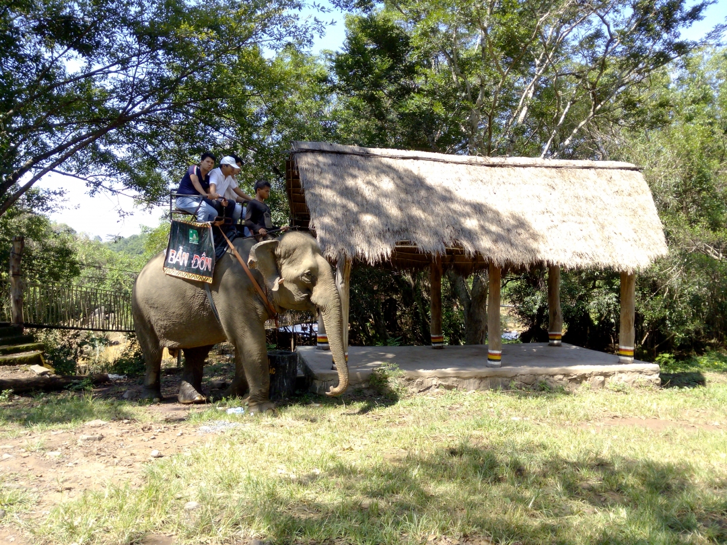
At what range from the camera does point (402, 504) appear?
12.6 ft

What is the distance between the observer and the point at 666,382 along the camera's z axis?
30.7 ft

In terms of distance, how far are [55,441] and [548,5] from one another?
40.8 feet

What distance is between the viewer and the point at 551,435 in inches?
222

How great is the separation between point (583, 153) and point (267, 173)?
10252 millimetres

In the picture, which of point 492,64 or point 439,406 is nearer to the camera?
point 439,406

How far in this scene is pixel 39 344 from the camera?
416 inches

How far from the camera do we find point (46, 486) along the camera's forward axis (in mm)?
4090

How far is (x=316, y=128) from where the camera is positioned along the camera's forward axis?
1234 cm

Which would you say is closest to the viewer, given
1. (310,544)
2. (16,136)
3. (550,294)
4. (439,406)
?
(310,544)

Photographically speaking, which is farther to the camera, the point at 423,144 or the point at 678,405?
the point at 423,144

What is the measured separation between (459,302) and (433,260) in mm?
5701

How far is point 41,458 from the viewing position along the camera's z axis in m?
4.71

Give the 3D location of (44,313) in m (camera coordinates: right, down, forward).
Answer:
(-6.46, 0.84, 10.88)

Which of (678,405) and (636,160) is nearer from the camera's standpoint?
(678,405)

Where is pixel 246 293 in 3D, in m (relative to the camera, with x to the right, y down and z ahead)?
(-1.40, 0.25, 6.41)

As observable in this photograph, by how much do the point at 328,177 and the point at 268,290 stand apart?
2.34 meters

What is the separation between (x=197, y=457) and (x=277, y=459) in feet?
2.30

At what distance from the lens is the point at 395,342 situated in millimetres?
14250

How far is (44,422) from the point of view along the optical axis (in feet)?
19.0

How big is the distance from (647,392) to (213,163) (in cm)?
729

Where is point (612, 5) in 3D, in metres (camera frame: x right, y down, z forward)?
(5.63, -6.02, 12.12)

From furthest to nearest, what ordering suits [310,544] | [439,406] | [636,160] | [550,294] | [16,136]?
[636,160] > [550,294] > [16,136] > [439,406] > [310,544]
